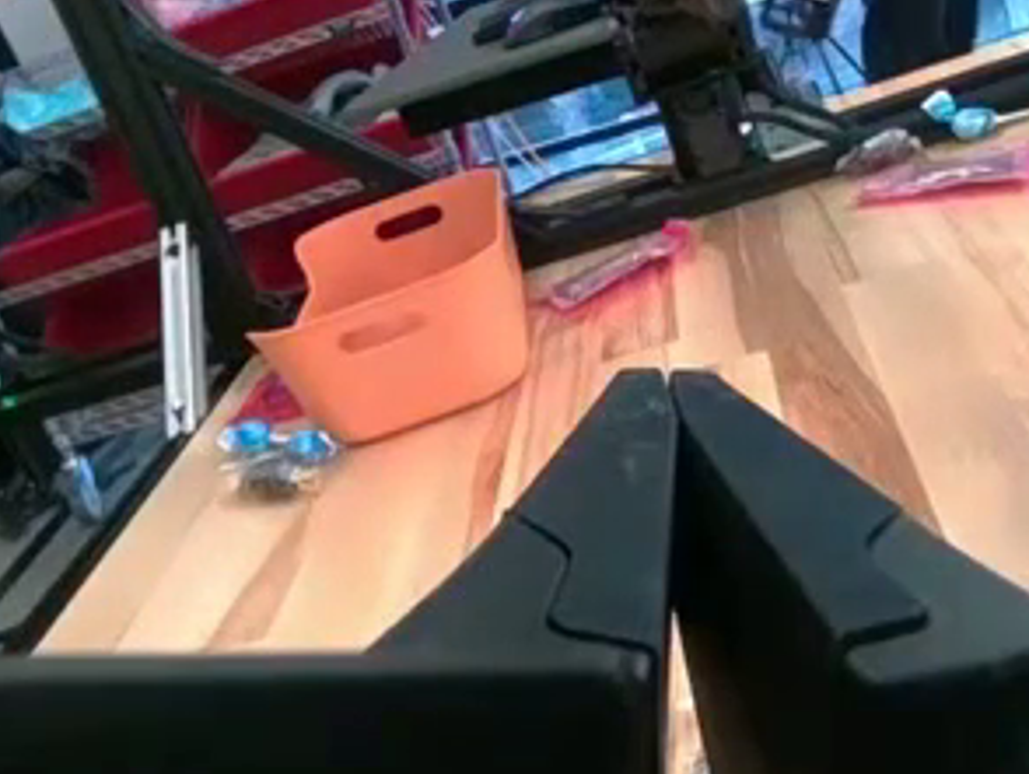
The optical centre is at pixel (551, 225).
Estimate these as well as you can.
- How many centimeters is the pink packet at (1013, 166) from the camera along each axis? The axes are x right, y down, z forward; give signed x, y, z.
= [24.9, -3.2, 64.3]
